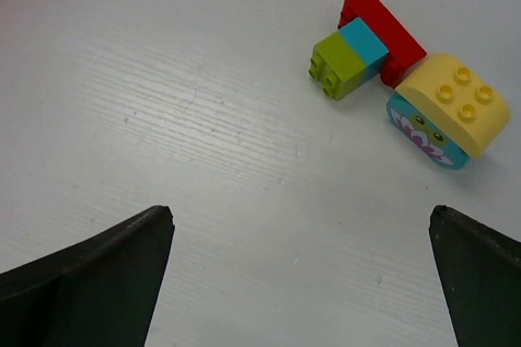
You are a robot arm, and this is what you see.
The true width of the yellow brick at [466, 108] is 3.5 cm.
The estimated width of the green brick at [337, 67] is 3.8 cm.
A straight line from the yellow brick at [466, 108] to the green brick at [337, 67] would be 8.1 cm long.
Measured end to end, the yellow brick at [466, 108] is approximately 5.9 cm.
